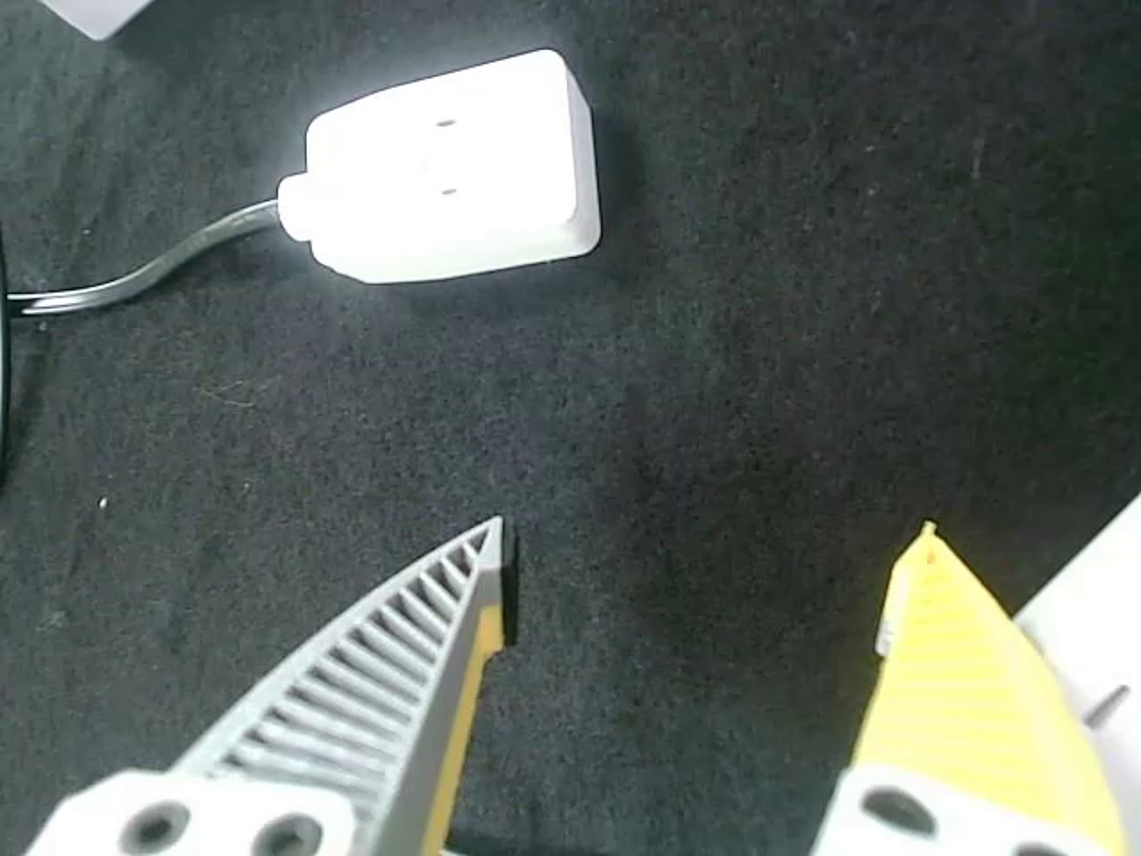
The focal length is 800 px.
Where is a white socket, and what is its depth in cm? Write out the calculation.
Location: (446, 168)
Endpoints: (278, 208), (593, 145)
Size in the image = √((593 - 278)² + (208 - 145)²) = 321 px
Actual size ≈ 5.1 cm
Depth = focal length × actual size / size in the image = 800 × 5.1 / 321 = 12.7 cm
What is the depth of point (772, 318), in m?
0.118
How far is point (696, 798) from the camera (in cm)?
11.6
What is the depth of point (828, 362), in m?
0.115
